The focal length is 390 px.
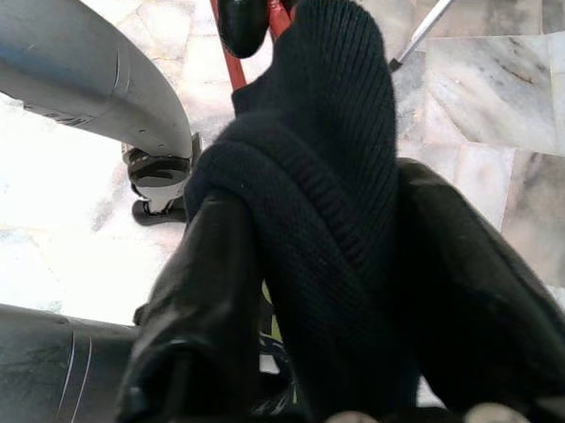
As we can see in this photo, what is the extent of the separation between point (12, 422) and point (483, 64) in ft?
3.595

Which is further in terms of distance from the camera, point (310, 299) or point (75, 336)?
point (75, 336)

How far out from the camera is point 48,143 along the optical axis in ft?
2.890

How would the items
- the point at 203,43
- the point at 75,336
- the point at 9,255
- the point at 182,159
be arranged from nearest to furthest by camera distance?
the point at 75,336 → the point at 182,159 → the point at 9,255 → the point at 203,43

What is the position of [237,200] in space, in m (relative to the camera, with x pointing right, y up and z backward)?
(-0.009, 0.002, -0.073)

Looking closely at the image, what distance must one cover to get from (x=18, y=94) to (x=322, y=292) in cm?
29.5

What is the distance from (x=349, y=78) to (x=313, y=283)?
3.7cm

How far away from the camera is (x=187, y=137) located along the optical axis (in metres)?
0.443

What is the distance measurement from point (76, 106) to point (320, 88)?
286 mm

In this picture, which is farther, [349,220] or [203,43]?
[203,43]

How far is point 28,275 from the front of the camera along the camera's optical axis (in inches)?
31.17

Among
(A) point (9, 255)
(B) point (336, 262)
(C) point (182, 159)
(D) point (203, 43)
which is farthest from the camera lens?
(D) point (203, 43)

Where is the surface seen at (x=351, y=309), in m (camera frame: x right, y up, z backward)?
(0.012, -0.017, -0.066)

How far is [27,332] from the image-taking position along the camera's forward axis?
23.6cm

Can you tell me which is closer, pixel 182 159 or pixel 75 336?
pixel 75 336

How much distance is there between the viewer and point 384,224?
0.224 feet

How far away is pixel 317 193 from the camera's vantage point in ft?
0.215

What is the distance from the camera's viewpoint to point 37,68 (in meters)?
0.253

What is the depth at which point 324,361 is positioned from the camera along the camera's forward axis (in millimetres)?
68

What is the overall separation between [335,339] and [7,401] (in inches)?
9.39

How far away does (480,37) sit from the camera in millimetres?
971

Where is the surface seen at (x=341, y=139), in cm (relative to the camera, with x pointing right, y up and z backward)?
(1.1, 1.3, -6.9)
